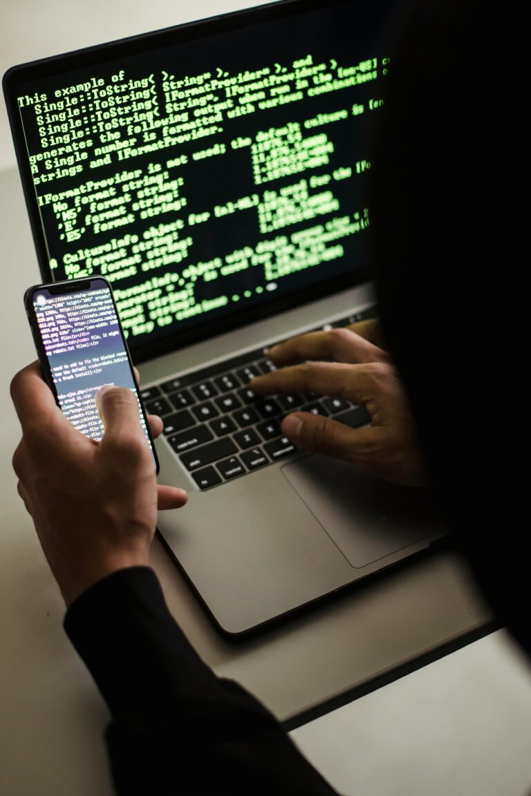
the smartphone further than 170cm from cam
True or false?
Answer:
False.
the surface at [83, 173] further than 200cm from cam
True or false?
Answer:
False.
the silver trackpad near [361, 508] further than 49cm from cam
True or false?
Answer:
True.
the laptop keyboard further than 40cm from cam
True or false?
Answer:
True.
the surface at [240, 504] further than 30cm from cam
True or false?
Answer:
True.
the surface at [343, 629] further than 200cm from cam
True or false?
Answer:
False.
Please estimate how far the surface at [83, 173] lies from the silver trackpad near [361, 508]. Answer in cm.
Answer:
31.4
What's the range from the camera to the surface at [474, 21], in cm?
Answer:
52.3
